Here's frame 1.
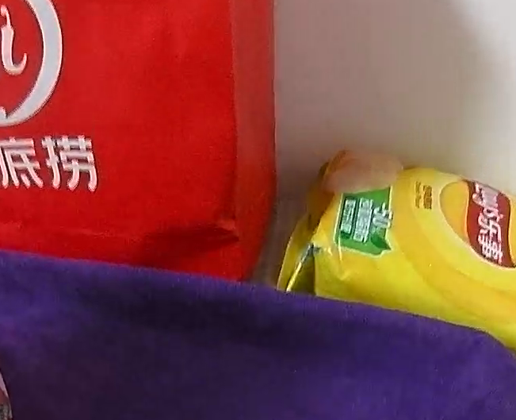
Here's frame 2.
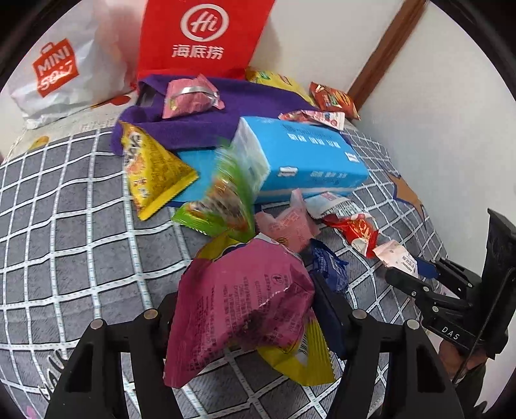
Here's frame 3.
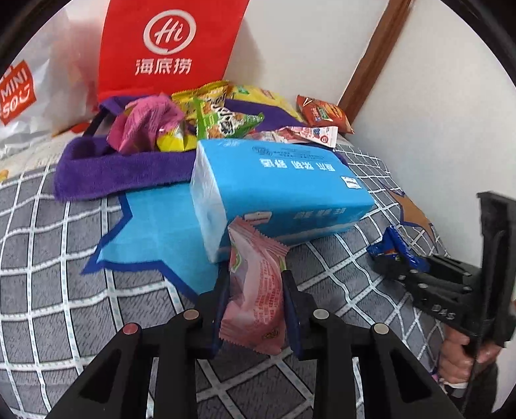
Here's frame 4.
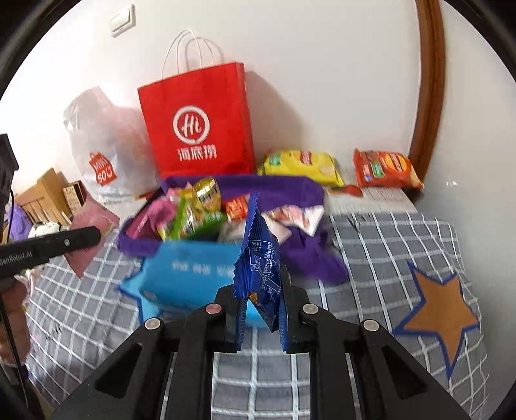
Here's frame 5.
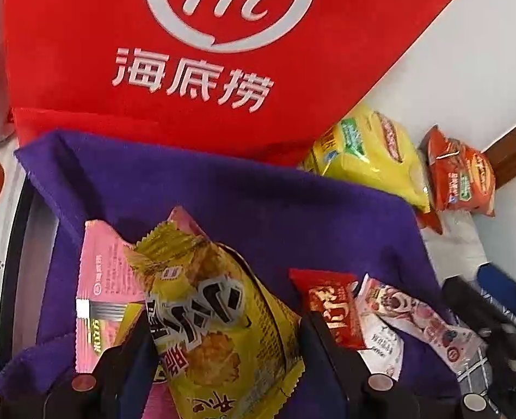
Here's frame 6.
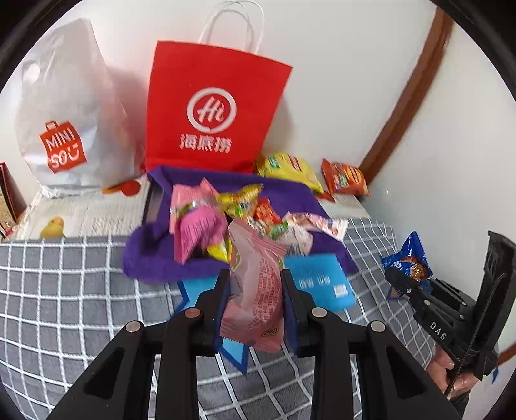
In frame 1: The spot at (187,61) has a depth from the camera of 17.8 cm.
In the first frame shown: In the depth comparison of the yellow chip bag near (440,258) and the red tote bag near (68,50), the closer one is the red tote bag.
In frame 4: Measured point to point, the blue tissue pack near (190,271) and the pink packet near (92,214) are 12.5 cm apart.
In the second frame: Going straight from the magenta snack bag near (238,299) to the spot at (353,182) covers 21.6 cm.
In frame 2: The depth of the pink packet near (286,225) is 16.9 cm.
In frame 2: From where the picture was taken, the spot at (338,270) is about 16.3 cm away.
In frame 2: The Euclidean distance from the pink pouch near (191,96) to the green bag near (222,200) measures 19.4 cm.
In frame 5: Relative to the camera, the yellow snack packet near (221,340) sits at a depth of 8.7 cm.
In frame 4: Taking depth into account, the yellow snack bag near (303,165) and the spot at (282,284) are 37.8 cm apart.
